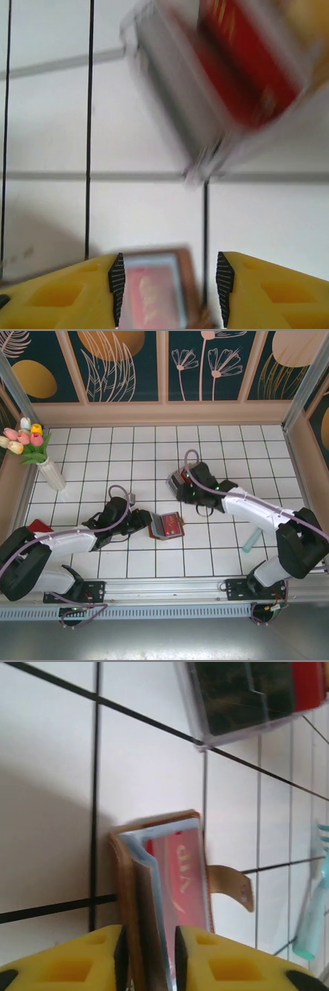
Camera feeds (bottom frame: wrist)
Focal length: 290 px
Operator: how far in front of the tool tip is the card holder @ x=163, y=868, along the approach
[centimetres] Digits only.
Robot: 7.1
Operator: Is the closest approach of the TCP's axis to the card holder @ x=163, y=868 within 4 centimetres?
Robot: yes
